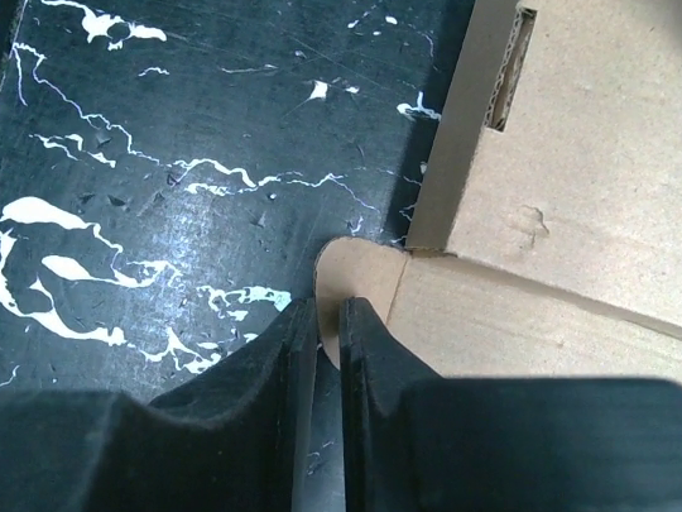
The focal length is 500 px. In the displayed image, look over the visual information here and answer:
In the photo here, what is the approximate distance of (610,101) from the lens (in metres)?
0.12

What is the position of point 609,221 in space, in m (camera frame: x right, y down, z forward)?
(0.064, -0.008, 0.117)

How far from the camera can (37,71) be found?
0.522ft

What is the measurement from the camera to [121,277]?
0.16 m

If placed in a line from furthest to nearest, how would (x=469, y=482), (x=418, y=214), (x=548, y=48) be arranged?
1. (x=418, y=214)
2. (x=548, y=48)
3. (x=469, y=482)

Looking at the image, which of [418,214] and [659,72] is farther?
[418,214]

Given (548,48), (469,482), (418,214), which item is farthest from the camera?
(418,214)

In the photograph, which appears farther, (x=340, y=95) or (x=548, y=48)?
(x=340, y=95)

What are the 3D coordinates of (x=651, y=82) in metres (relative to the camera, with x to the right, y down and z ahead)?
(0.075, -0.042, 0.116)

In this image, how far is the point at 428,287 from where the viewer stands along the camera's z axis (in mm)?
157

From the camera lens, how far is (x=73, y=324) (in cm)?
16.2

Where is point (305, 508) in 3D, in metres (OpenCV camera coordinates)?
(-0.012, 0.085, 0.168)

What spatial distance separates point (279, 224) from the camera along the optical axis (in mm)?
165

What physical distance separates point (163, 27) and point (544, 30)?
11.7 centimetres

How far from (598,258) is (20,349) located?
173mm

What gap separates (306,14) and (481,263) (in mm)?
104

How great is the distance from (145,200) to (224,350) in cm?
5.5

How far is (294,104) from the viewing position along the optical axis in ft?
0.54

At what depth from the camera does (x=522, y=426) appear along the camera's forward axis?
33 millimetres

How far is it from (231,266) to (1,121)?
86mm

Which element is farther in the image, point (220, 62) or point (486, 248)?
point (220, 62)

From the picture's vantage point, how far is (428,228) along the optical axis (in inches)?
5.46

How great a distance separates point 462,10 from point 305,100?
0.06 m
